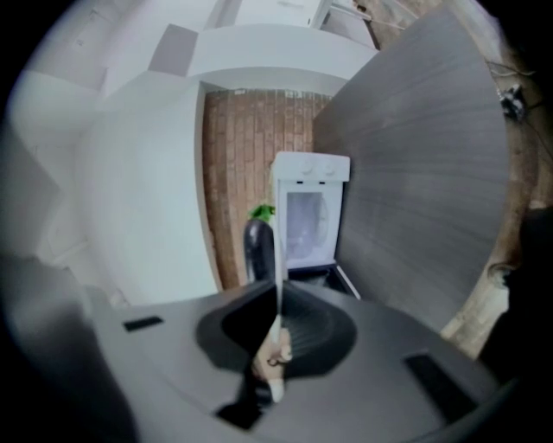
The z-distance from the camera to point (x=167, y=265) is 72.6 centimeters.
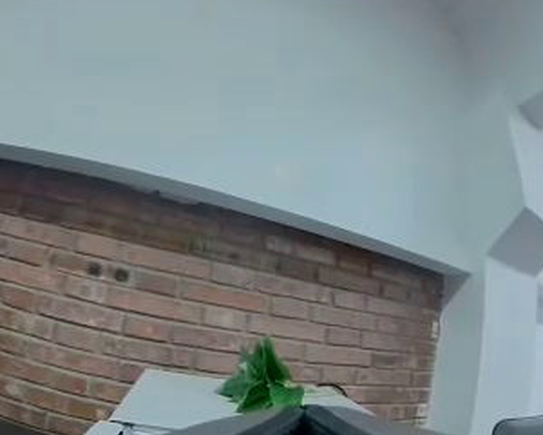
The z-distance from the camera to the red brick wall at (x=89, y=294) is 60.0 centimeters.
